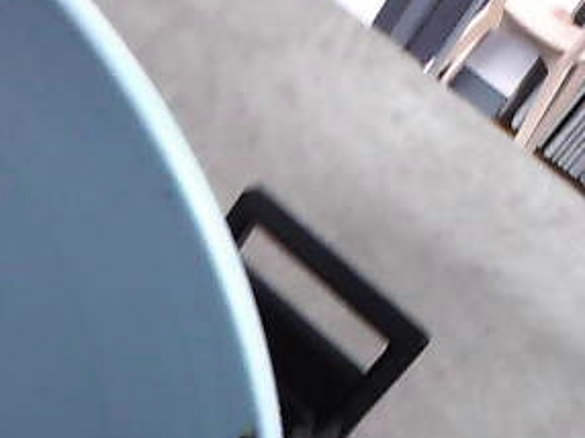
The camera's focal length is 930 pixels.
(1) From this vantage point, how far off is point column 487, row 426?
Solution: 56.1 cm
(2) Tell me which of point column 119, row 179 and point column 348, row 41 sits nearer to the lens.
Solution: Point column 119, row 179
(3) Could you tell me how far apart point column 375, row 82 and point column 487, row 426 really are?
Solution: 44.3 cm
